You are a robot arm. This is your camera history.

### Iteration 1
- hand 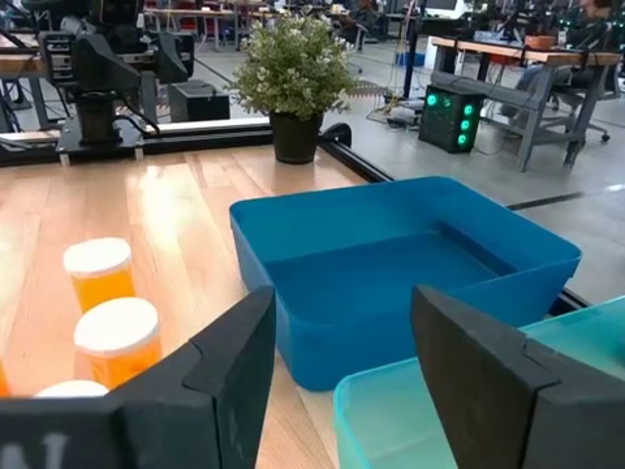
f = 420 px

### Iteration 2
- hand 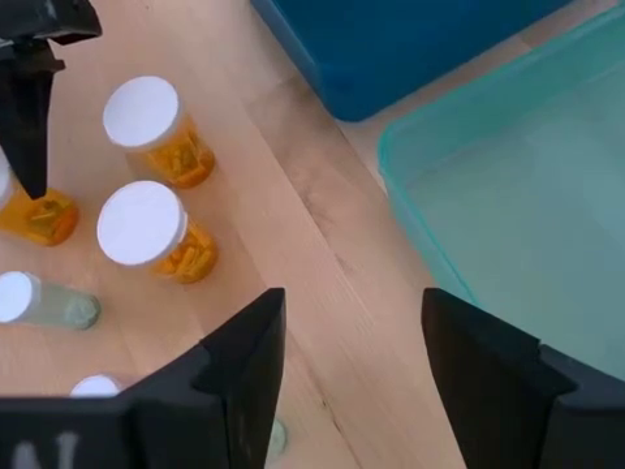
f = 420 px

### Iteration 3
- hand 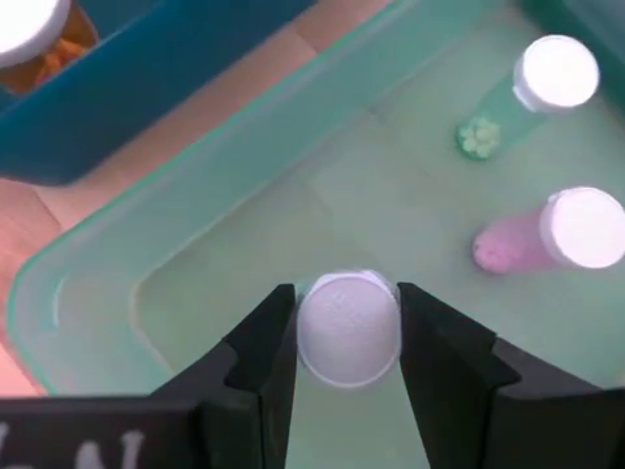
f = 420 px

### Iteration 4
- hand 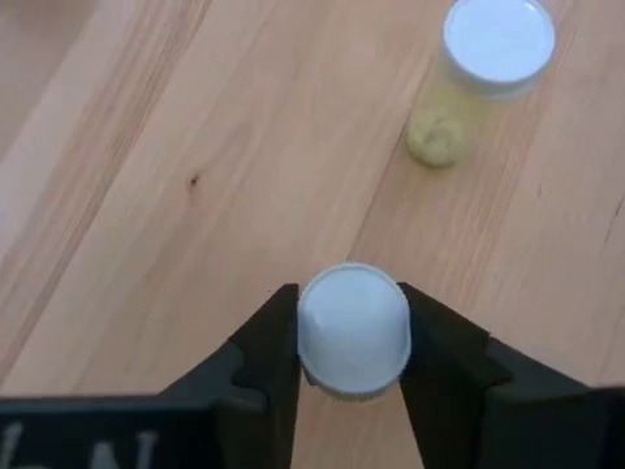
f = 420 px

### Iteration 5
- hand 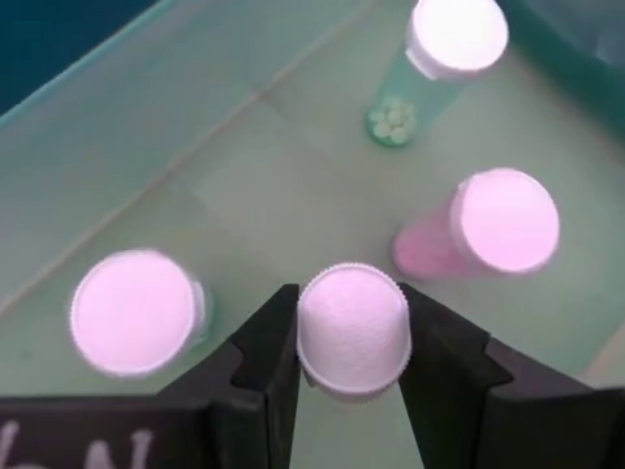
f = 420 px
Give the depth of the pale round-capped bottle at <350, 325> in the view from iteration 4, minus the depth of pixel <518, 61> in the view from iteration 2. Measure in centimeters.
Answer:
-13 cm
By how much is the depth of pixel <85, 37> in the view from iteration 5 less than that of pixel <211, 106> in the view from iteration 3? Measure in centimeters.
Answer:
4 cm
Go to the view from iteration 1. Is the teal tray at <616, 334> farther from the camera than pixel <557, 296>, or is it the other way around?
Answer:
pixel <557, 296>
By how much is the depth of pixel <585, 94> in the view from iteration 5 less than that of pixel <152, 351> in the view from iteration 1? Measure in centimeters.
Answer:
7 cm
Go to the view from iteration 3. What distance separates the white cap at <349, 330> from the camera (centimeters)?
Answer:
9 cm
